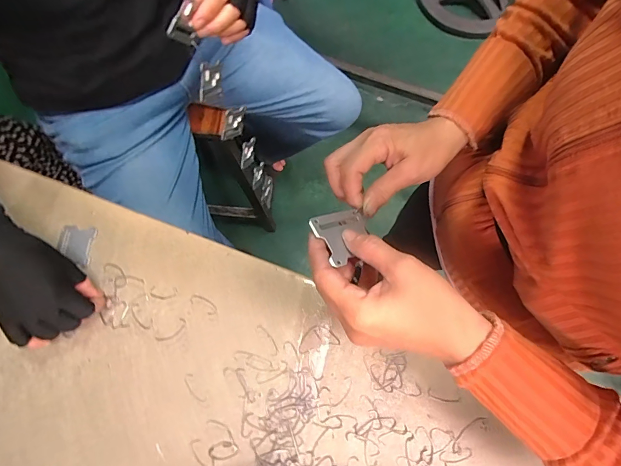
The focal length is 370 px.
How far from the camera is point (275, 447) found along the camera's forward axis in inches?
16.56

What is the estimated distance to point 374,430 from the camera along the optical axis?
1.373ft

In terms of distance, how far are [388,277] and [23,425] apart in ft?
1.50

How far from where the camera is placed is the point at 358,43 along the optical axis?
1.63m

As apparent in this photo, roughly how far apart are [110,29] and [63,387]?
1.477 feet

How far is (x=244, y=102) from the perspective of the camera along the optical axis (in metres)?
0.71

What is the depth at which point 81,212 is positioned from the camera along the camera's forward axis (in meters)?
0.51

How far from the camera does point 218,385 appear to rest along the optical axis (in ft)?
1.45

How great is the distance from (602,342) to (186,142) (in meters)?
0.66

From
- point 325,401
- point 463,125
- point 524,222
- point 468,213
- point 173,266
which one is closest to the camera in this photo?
point 524,222

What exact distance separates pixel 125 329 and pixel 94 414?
9.5 cm

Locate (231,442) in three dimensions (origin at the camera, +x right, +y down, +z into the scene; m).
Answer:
(-0.088, 0.234, 0.425)

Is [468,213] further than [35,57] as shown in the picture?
No

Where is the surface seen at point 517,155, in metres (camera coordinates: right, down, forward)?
(0.167, -0.062, 0.288)

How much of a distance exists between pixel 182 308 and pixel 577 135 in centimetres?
43.4

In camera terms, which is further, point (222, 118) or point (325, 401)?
point (222, 118)

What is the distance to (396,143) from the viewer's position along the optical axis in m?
0.31

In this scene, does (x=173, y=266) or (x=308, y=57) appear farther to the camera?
(x=308, y=57)

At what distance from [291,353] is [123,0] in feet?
1.65

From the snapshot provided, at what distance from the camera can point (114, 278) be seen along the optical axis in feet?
1.59

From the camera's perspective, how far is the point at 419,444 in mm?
412

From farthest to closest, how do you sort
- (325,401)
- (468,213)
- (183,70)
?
1. (183,70)
2. (325,401)
3. (468,213)

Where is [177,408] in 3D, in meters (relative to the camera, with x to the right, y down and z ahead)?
(-0.150, 0.200, 0.439)
